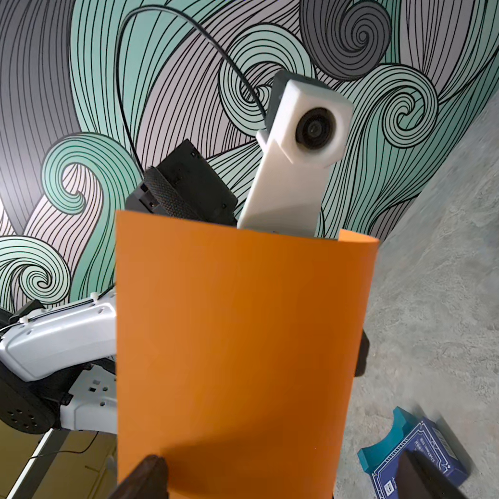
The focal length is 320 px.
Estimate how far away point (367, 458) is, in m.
0.37
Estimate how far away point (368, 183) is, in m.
0.65
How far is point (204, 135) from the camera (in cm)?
59.8
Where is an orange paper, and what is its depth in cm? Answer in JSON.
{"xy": [243, 307], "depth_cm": 8.1}
